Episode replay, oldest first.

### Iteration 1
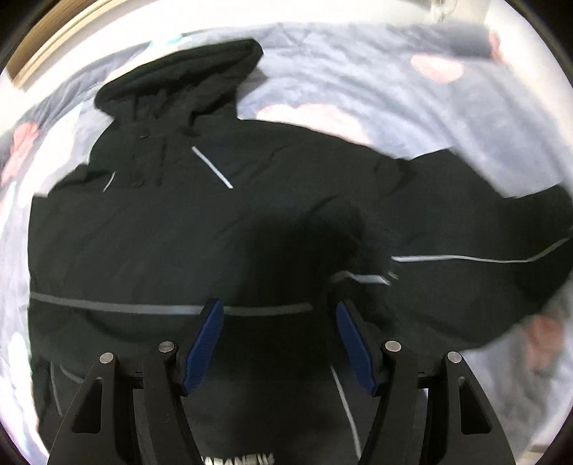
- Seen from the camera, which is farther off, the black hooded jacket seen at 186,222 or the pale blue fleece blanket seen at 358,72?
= pale blue fleece blanket

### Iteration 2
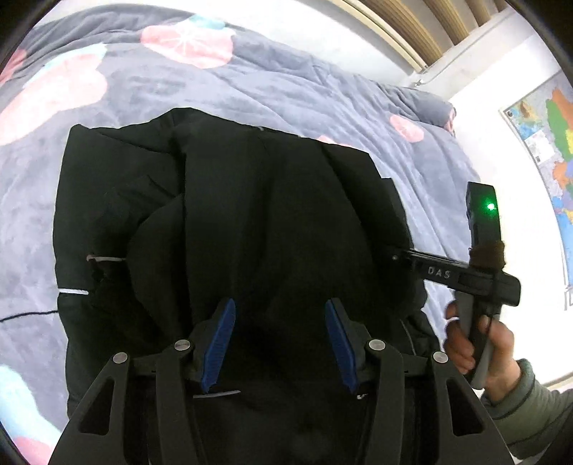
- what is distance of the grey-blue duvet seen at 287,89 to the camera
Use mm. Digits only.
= 391
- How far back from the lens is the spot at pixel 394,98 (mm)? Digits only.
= 601
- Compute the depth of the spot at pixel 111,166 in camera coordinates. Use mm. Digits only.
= 153
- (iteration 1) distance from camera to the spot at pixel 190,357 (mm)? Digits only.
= 67
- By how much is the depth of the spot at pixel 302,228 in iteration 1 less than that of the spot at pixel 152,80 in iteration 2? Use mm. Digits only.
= 37

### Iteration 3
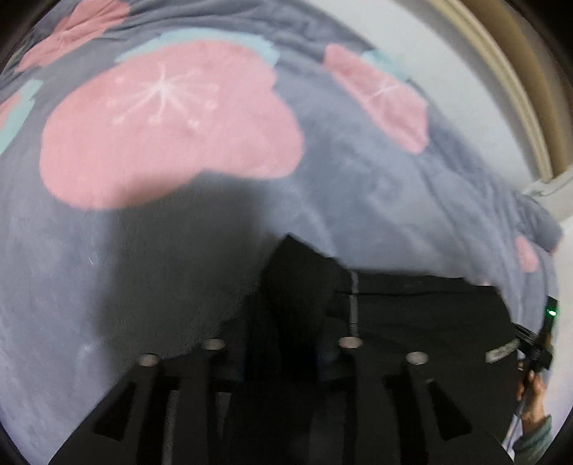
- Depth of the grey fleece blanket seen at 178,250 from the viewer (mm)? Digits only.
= 112
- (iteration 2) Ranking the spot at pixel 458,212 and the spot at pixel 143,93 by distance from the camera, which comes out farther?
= spot at pixel 458,212
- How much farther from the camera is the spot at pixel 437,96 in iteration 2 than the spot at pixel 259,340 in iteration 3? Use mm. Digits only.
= 444
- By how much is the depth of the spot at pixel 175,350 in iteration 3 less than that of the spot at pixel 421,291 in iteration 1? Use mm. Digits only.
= 74
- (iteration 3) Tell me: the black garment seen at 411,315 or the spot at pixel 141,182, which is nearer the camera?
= spot at pixel 141,182
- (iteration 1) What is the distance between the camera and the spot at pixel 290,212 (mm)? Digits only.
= 197
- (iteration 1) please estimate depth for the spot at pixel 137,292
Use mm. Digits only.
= 174
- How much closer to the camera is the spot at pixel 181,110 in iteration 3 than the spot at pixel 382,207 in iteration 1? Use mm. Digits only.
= 63
